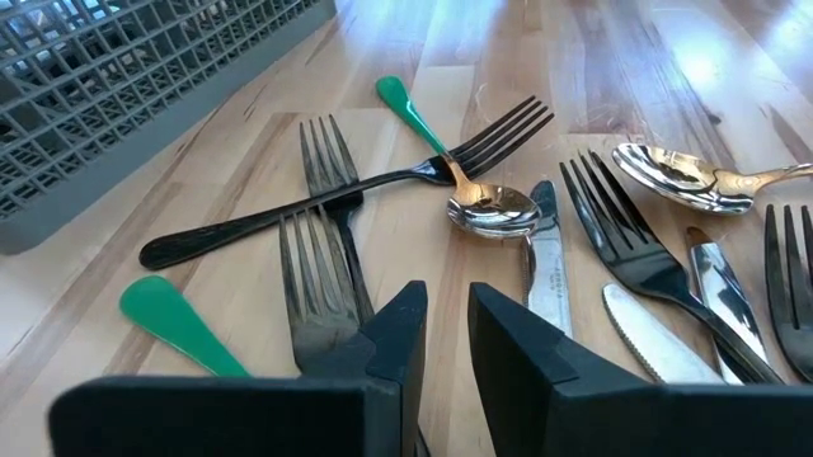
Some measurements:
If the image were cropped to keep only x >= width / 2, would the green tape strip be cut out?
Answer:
yes
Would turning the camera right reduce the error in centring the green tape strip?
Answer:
no
